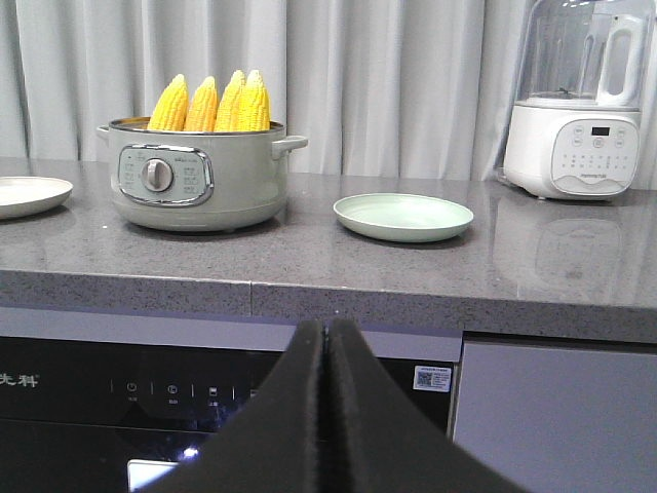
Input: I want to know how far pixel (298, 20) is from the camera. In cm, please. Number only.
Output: 107
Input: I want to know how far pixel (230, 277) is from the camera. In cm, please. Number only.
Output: 54
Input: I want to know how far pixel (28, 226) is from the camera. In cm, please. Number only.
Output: 69
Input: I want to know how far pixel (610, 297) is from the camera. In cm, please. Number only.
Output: 53
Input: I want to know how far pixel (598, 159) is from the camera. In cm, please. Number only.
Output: 89
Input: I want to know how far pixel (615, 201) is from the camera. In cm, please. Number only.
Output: 97
